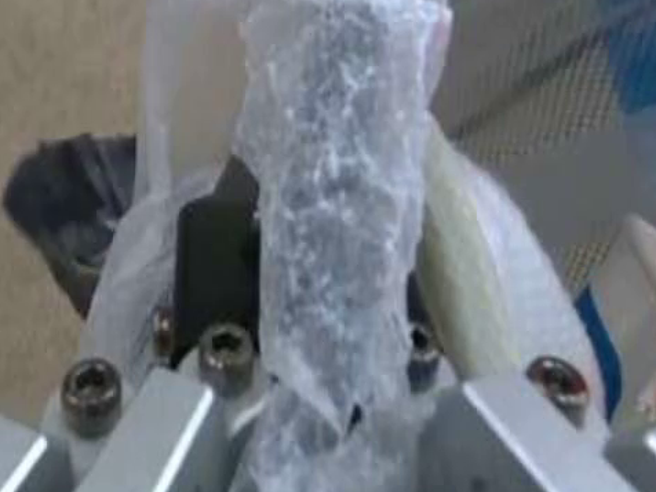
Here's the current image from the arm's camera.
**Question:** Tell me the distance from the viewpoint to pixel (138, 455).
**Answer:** Approximately 7.8 cm

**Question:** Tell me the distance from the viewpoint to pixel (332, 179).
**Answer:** Approximately 10.5 cm

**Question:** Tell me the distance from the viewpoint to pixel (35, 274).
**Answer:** Approximately 46.0 cm

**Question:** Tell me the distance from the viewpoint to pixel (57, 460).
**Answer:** Approximately 8.3 cm

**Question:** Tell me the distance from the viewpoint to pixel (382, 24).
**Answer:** Approximately 10.8 cm

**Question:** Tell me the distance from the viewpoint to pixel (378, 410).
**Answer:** Approximately 10.0 cm

